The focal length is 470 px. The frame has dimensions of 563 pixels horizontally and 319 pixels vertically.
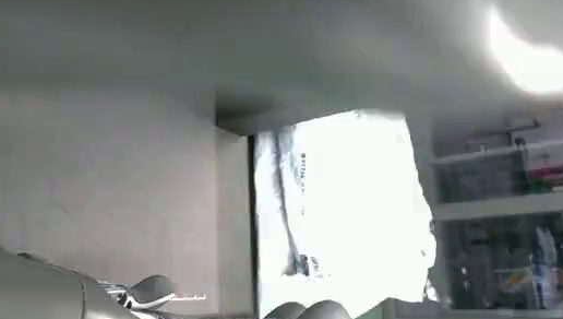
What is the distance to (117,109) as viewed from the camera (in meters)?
0.285

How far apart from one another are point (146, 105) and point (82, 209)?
0.090 meters

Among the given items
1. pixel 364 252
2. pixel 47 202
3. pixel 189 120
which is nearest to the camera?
pixel 47 202

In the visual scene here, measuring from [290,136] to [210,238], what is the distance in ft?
0.430

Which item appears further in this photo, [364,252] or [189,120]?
[364,252]

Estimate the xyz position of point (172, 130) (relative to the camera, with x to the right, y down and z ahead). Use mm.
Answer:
(-77, -20, 327)

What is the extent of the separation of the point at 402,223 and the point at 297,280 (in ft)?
0.544

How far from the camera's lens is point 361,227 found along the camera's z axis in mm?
483

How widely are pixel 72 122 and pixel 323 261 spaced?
265 millimetres

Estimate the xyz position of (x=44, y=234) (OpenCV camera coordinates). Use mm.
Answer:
(-121, 38, 225)

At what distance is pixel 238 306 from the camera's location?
35.6 centimetres

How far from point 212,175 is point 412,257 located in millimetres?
297

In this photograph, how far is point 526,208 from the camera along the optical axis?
2352 millimetres

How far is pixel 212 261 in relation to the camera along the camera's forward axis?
0.337 metres

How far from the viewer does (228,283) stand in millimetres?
351

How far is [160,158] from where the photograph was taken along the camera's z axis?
311 mm

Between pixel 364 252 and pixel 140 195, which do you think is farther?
pixel 364 252

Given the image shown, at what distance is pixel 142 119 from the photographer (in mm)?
303

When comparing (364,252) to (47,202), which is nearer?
(47,202)

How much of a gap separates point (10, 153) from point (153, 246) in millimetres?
105

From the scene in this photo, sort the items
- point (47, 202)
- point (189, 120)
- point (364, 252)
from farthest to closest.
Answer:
1. point (364, 252)
2. point (189, 120)
3. point (47, 202)

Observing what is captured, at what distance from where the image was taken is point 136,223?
0.281 m

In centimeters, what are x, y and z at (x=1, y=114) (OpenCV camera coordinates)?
(-13.8, -2.3, 21.8)
